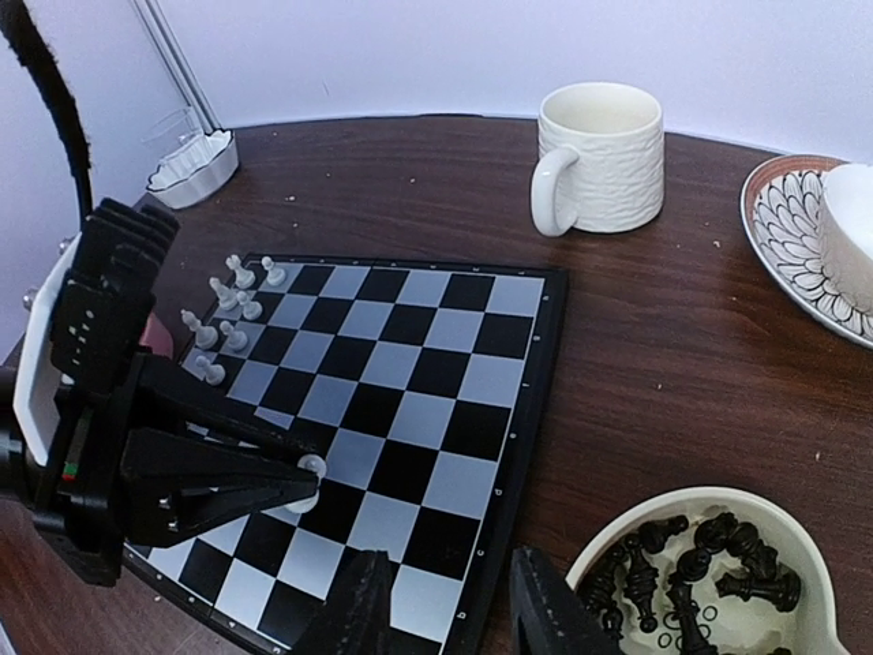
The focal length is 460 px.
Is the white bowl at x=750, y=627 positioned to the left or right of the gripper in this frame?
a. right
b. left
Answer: a.
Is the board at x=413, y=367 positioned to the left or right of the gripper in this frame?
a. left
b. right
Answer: a.
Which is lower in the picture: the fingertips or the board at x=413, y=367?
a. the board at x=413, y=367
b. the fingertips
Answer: b.
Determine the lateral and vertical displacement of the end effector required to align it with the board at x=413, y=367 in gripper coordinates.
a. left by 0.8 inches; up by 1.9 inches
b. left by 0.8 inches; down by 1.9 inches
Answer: b.
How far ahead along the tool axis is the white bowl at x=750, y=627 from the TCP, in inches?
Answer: 0.7 inches.
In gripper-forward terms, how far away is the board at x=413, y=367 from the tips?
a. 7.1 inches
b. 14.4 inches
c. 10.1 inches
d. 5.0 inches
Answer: a.
